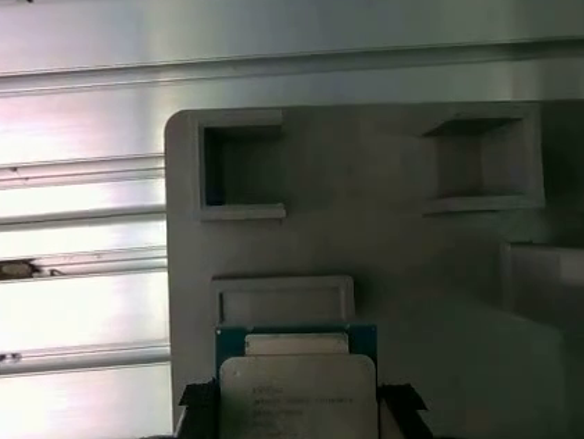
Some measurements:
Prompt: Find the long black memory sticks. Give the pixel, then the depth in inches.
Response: I can't spot any long black memory sticks.

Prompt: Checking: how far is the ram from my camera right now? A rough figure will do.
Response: I can't spot any ram.

Prompt: Locate the cpu and estimate the distance from the camera (inches).
Response: 296,421, 6 inches

